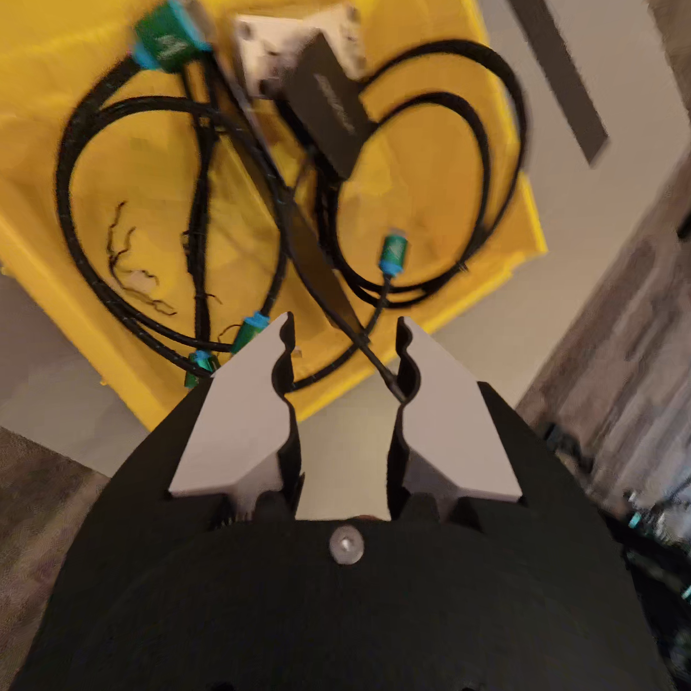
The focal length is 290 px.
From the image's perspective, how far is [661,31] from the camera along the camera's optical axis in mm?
1347

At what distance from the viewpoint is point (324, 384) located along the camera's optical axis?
177 millimetres

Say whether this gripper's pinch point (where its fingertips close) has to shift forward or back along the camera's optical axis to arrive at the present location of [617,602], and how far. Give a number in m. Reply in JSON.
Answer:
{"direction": "back", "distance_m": 0.106}

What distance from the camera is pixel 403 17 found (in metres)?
0.194

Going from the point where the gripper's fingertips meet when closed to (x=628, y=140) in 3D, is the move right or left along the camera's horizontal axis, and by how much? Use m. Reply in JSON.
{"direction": "right", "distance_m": 0.364}

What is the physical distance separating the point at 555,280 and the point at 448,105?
0.908 ft

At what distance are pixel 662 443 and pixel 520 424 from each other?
8.814ft

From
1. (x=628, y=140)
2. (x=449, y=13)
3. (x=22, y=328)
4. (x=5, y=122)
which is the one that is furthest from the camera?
(x=628, y=140)

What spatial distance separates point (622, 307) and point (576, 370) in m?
0.441

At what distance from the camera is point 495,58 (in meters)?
0.166

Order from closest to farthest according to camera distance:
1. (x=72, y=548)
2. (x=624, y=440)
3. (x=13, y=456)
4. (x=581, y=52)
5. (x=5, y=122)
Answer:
1. (x=72, y=548)
2. (x=5, y=122)
3. (x=581, y=52)
4. (x=13, y=456)
5. (x=624, y=440)

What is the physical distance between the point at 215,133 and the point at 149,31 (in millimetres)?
52

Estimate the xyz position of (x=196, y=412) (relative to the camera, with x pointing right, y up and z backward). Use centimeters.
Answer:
(-4.1, -1.8, -7.9)

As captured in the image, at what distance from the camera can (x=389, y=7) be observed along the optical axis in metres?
0.196

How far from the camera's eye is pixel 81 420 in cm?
21.4

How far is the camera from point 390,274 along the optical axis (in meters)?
0.198

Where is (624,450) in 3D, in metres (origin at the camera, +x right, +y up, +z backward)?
(1.632, -0.613, -1.693)

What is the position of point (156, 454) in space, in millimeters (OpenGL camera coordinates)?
(-45, -26, -69)

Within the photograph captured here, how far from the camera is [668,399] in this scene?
5.873 ft

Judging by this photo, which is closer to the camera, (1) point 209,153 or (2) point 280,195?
(2) point 280,195

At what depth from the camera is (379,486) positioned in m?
0.311

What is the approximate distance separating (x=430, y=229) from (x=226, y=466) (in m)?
0.278

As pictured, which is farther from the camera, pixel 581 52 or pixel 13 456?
pixel 13 456

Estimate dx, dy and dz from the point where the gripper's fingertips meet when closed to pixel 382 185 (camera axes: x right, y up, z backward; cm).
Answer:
(3.4, 13.3, -11.4)

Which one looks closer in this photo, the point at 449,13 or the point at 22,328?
the point at 449,13

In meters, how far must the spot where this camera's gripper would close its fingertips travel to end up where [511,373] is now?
0.291

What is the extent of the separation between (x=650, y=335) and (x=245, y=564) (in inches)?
92.70
